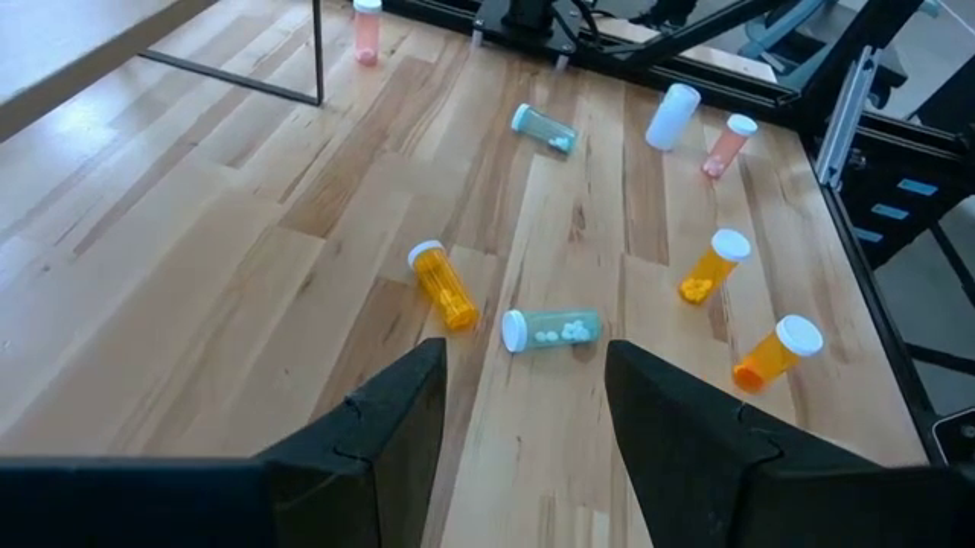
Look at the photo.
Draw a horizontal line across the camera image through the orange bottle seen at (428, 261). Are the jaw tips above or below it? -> Below
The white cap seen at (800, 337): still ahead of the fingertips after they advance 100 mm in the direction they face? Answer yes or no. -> Yes
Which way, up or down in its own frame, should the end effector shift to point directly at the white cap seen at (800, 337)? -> Down
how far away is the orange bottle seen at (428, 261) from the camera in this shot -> Approx. 342 mm
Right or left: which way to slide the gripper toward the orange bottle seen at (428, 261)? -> Left
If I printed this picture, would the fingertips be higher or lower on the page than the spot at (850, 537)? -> Higher
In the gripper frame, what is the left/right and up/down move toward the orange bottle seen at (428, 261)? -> 54 mm to the left and 50 mm down
